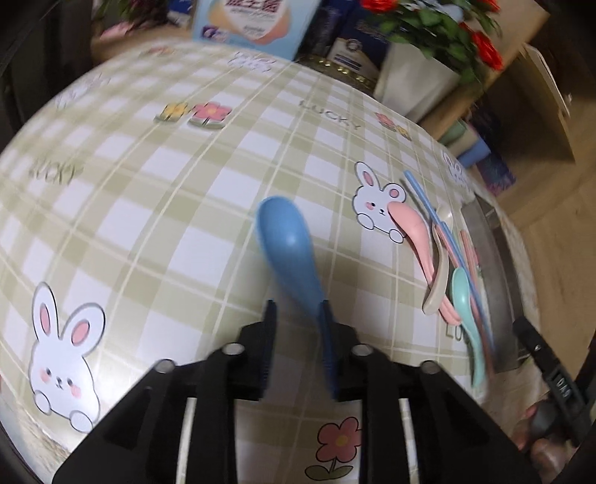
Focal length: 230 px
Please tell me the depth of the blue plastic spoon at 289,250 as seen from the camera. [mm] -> It's about 137 mm away.
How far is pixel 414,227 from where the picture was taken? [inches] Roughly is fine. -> 8 in, roughly.
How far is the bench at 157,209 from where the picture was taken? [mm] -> Roughly 141 mm.
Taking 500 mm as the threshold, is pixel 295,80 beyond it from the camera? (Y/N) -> N.
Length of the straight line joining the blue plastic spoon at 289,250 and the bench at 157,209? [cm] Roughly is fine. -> Estimated: 10 cm.
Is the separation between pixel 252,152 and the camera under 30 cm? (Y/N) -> Y.
